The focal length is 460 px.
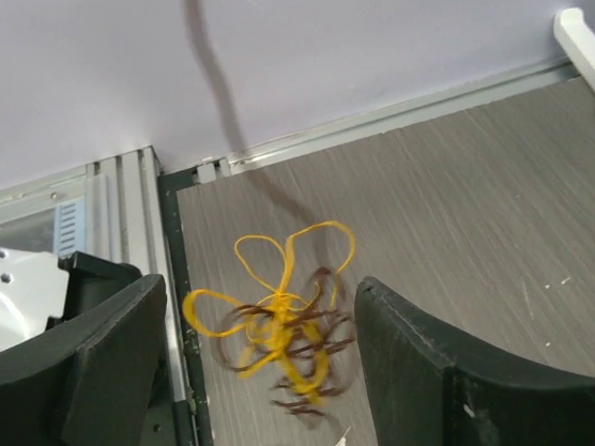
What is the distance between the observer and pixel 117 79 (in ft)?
1.70

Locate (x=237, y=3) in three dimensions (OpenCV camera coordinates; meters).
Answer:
(-0.065, -0.236, 0.495)

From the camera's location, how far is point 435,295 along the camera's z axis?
42.9 cm

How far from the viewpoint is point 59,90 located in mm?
507

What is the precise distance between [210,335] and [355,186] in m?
0.23

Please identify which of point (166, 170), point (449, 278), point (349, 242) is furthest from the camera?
point (166, 170)

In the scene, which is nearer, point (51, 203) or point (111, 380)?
point (111, 380)

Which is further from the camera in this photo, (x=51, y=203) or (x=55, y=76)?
(x=51, y=203)

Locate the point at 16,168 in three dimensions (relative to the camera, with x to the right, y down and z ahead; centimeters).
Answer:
(-35.7, -7.0, 56.3)

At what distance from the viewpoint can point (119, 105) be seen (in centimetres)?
54.3

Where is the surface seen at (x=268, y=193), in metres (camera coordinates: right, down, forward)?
(-0.034, -0.034, 0.528)

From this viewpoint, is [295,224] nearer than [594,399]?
No

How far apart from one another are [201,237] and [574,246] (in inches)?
14.38

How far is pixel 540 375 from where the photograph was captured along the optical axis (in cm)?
7.0

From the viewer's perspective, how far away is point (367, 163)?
0.54 m

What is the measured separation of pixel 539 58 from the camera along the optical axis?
0.67 meters

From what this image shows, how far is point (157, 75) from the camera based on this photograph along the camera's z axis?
1.737 ft

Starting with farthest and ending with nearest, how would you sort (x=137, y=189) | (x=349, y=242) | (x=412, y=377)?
(x=137, y=189) > (x=349, y=242) > (x=412, y=377)

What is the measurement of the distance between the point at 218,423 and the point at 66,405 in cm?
33.5

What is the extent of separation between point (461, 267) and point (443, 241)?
0.109 feet

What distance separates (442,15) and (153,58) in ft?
1.16

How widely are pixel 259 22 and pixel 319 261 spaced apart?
27.6 centimetres

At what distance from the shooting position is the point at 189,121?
589 millimetres
